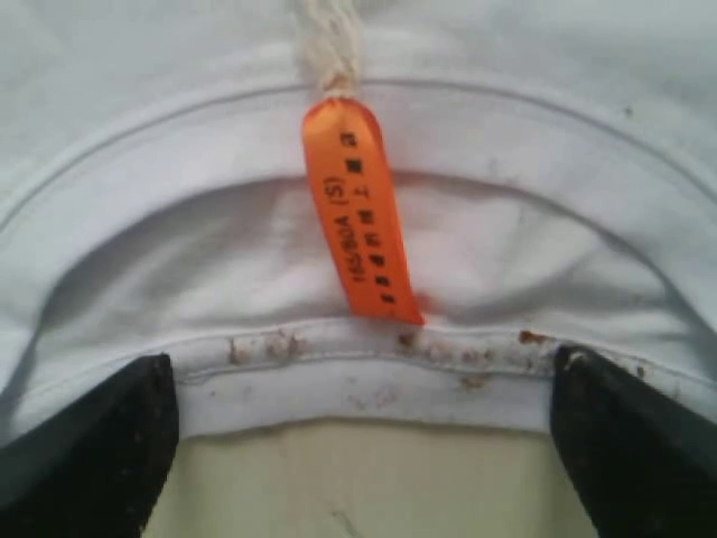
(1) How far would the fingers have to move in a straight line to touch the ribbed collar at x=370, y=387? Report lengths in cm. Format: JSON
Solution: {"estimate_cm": 0.5}
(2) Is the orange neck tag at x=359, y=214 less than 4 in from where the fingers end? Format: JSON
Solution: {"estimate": true}
